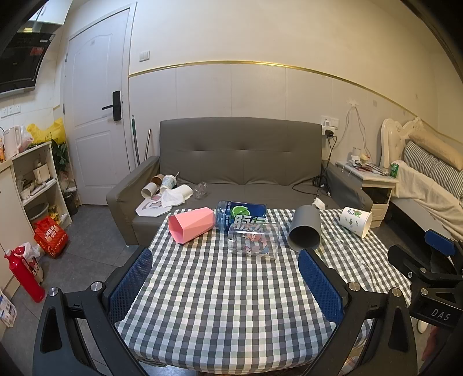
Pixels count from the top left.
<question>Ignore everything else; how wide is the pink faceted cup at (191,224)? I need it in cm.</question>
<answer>Approx. 5.9 cm.</answer>
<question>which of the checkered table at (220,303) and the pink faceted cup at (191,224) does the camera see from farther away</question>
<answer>The pink faceted cup.</answer>
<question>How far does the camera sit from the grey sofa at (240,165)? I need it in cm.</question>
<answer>Approx. 116.9 cm.</answer>
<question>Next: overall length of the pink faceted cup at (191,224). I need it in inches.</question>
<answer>Approx. 4.1 in.</answer>
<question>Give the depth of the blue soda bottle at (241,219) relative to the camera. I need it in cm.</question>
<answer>Approx. 37.4 cm.</answer>
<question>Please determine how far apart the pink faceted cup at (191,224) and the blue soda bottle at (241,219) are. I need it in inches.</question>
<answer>Approx. 4.1 in.</answer>
